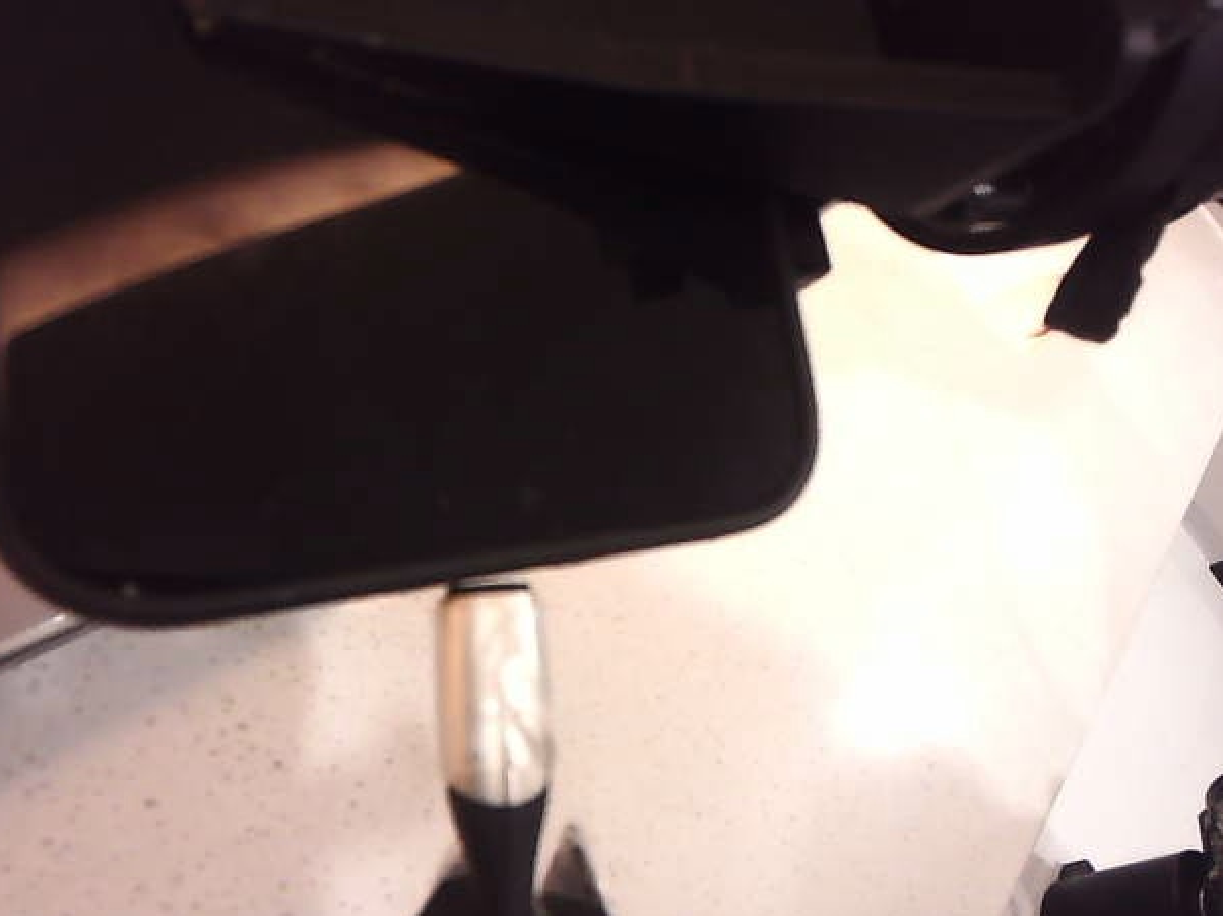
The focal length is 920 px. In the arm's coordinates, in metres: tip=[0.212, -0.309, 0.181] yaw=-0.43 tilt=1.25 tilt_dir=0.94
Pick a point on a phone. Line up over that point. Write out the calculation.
Phone: pixel (395, 388)
Spot straight below the gripper: below the image
Offset right in the image ≈ -0.030 m
Offset up in the image ≈ 0.027 m
Image right, in the arm's axes = (cos(yaw), sin(yaw)) = (cos(-0.43), sin(-0.43)) = (0.909, -0.417)
Image up, in the arm's axes = (-sin(yaw), cos(yaw)) = (0.417, 0.909)
Move = offset right × image right + offset up × image up = -0.030 × (0.909, -0.417) + 0.027 × (0.417, 0.909) = (-0.016, 0.037) m
Target = tip + move = (0.212, -0.309) + (-0.016, 0.037) = (0.196, -0.272) m
Length of the move = √((-0.016)² + 0.037²) = 0.040 m
Lined up before moving (within 0.02 m)? 0.040 ≥ 0.02, so no
